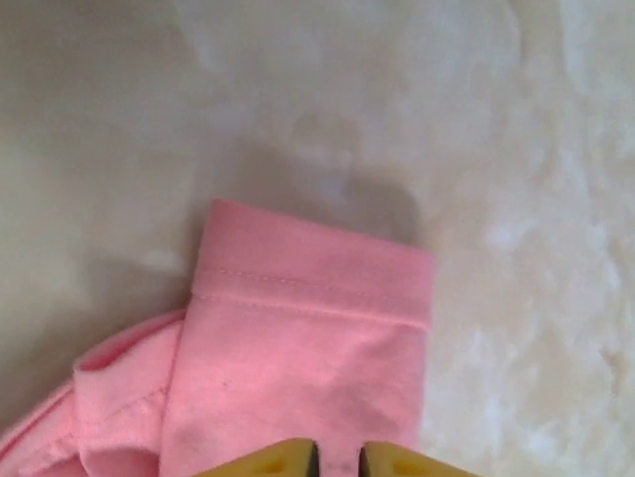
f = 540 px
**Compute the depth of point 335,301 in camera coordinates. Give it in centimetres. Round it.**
Its depth is about 14 cm.

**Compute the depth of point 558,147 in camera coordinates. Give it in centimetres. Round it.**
It's 20 cm away.

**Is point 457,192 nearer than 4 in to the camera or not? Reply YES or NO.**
NO

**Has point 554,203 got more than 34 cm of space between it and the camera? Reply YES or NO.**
NO

